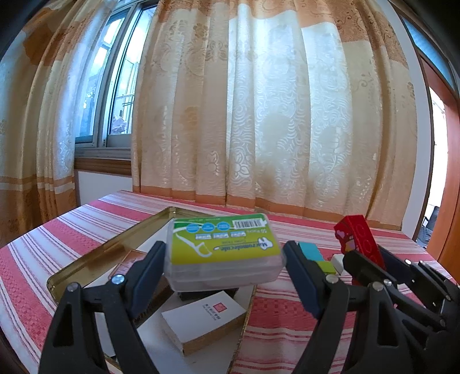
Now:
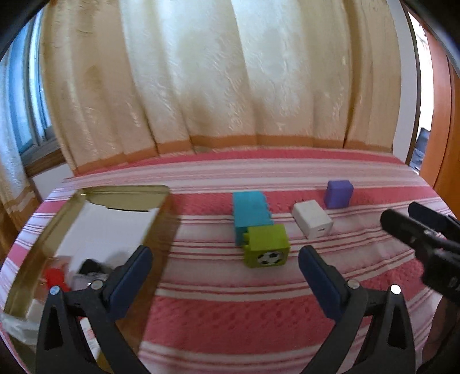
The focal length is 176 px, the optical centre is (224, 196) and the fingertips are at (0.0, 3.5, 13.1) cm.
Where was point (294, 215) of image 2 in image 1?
[332, 261]
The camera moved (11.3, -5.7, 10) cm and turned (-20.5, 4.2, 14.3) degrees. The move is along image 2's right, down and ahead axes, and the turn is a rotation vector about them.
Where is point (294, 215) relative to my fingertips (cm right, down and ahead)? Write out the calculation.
Match in image 1: (332, 261)
Lens distortion: too large to triangulate
Depth by eye ≈ 21.8 cm
Right of the camera ≈ 9.2 cm
Down from the camera ≈ 2.5 cm
Offset = (right, down, depth) - fingertips = (9.2, 2.5, 21.8) - (0.0, 3.5, 13.1) = (9.2, -1.0, 8.7) cm
Is that point where the fingertips would close? no
